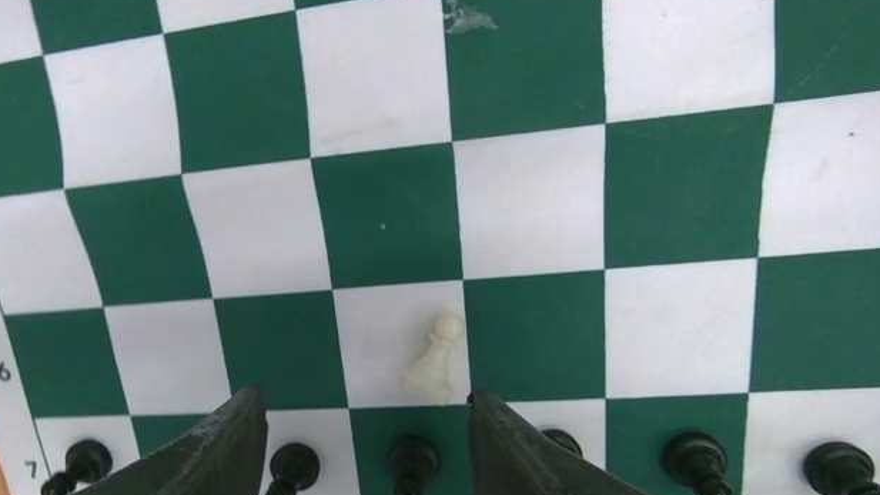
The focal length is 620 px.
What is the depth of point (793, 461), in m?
0.168
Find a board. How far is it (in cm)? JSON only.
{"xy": [238, 171], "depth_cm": 17.0}
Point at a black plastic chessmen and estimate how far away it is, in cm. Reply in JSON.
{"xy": [839, 465], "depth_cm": 15.9}
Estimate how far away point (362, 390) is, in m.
0.184
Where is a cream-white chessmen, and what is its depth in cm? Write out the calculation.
Position in the image: (427, 375)
Edges: (422, 395), (452, 311)
Size in pixels = √((452 − 422)² + (395 − 311)²) = 89 px
True size ≈ 2.5 cm
Depth = focal length × true size ÷ size in pixels = 620 × 2.5 ÷ 89 = 17.4 cm
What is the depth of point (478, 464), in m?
0.132
